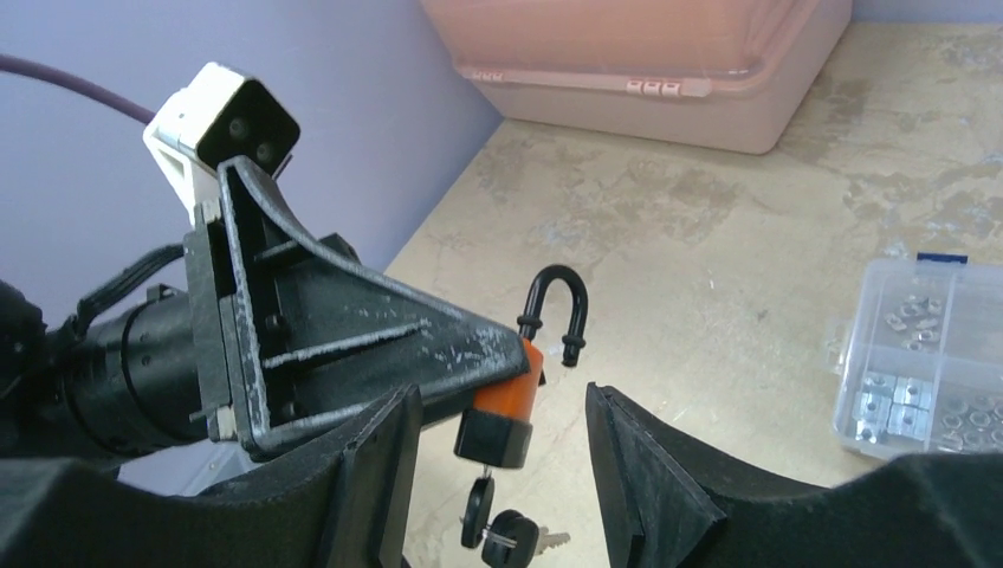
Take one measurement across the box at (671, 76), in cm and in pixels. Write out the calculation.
Real size ~ 39.4 cm
Endpoints: (464, 76), (815, 76)
Size in pixels = 815 - 464 = 351 px
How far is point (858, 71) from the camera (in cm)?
49.0
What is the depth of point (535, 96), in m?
0.627
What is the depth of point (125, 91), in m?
0.512
